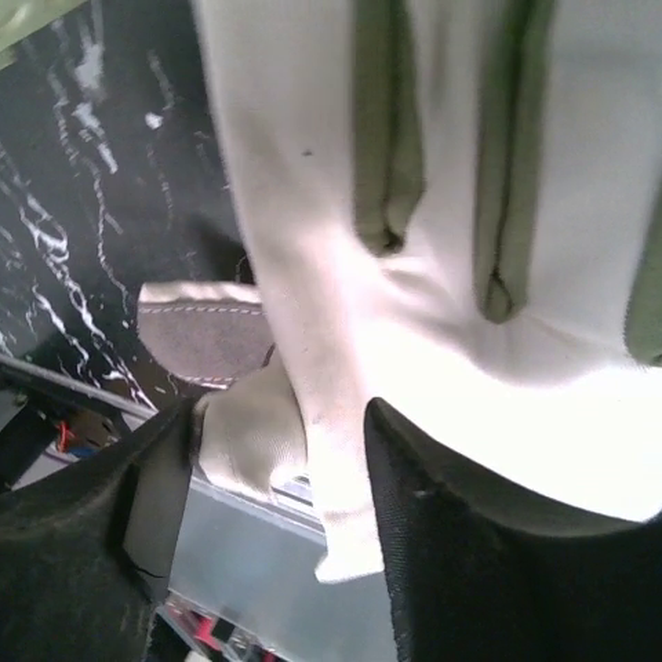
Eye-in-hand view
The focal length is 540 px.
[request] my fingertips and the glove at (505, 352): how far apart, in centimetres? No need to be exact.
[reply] I'd put it at 6 cm.
